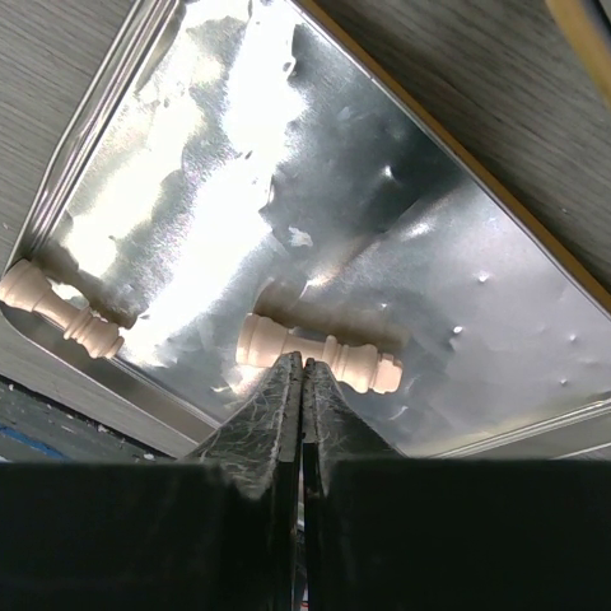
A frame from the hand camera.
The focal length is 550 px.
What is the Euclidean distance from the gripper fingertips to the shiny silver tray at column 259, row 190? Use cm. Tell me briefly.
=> Measured from the fingertips, the shiny silver tray at column 259, row 190 is 5.2 centimetres away.
